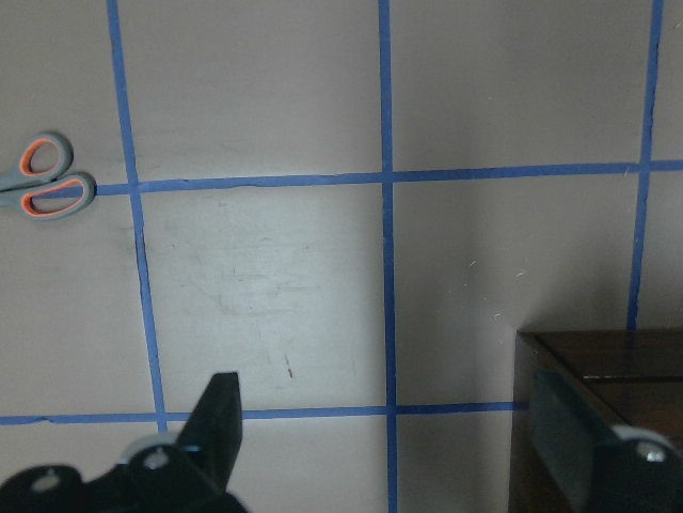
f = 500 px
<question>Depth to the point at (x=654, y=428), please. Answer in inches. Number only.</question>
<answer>12.6</answer>
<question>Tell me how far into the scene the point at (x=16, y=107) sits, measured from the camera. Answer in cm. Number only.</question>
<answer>45.4</answer>
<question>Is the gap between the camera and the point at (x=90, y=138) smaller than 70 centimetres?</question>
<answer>yes</answer>
